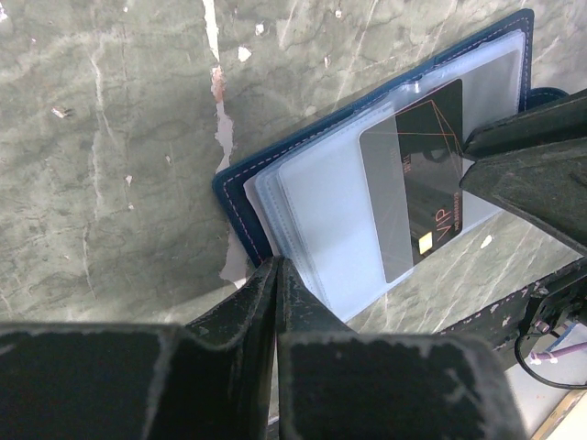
[request] how far is it the spot at (x=146, y=180) to the spot at (x=416, y=192)
[A] 229 mm
[B] 115 mm
[C] 902 mm
[D] 455 mm
[reply] B
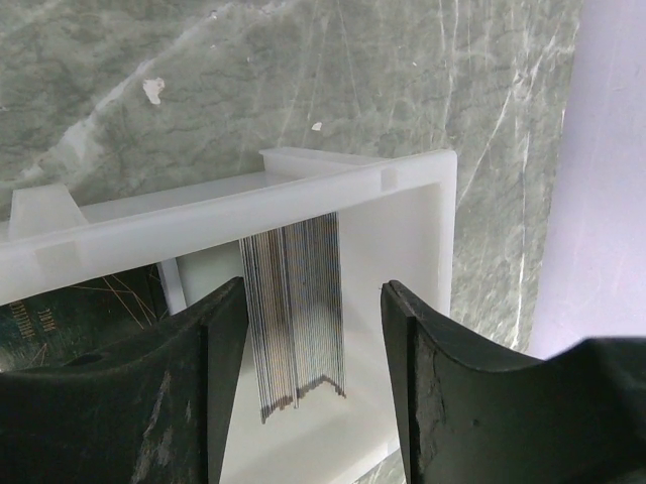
[request] how far is it the spot at (x=58, y=332) to the spot at (x=536, y=99)
[A] 345 mm
[B] 182 mm
[reply] A
